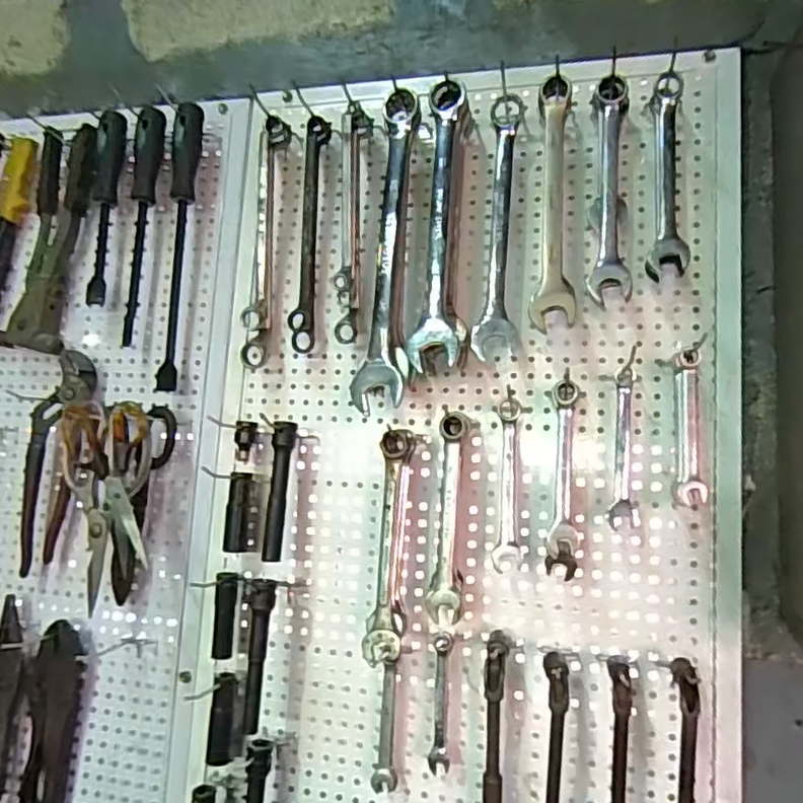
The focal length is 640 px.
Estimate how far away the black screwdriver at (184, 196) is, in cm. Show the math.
Opposite edges: (190, 103), (164, 392)
Physical size across the view ≈ 30.7 cm
Size in the image = √((190 − 164)² + (392 − 103)²) = 290 px
Distance = focal length × physical size / size in the image = 640 × 30.7 / 290 = 67.8 cm
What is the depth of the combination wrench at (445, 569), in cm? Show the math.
Opposite edges: (452, 411), (442, 629)
Physical size across the view ≈ 18.4 cm
Size in the image = √((452 − 442)² + (629 − 411)²) = 218 px
Distance = focal length × physical size / size in the image = 640 × 18.4 / 218 = 54.0 cm
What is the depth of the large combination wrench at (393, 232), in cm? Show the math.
Opposite edges: (405, 88), (367, 413)
Physical size across the view ≈ 29.9 cm
Size in the image = √((405 − 367)² + (413 − 88)²) = 327 px
Distance = focal length × physical size / size in the image = 640 × 29.9 / 327 = 58.5 cm
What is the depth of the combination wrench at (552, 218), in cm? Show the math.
Opposite edges: (545, 80), (545, 331)
Physical size across the view ≈ 21.7 cm
Size in the image = 331 − 80 = 251 px
Distance = focal length × physical size / size in the image = 640 × 21.7 / 251 = 55.3 cm
